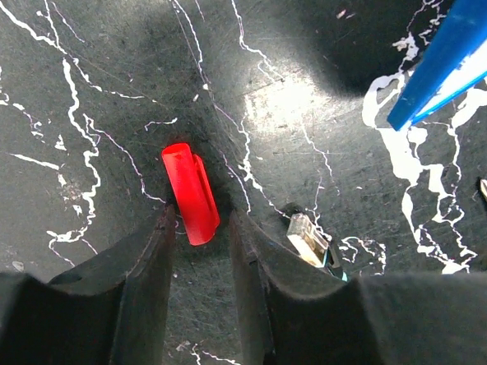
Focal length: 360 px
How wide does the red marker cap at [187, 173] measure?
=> about 14mm
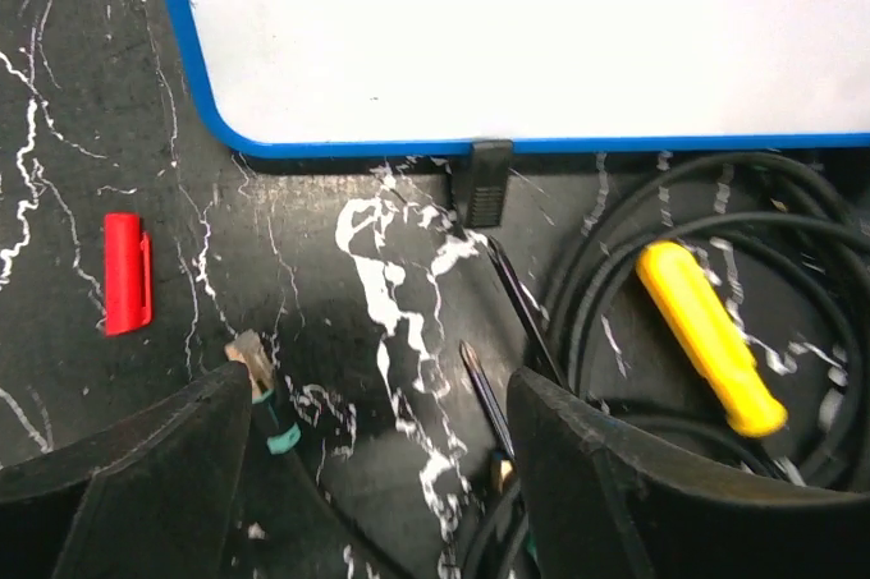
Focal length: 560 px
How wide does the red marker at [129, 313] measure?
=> about 14mm
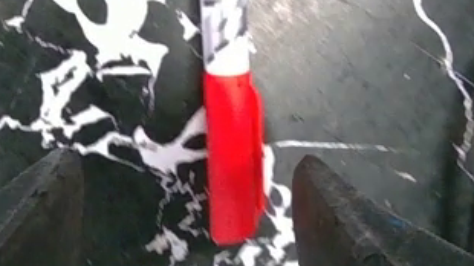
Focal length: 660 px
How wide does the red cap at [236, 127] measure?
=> about 13mm
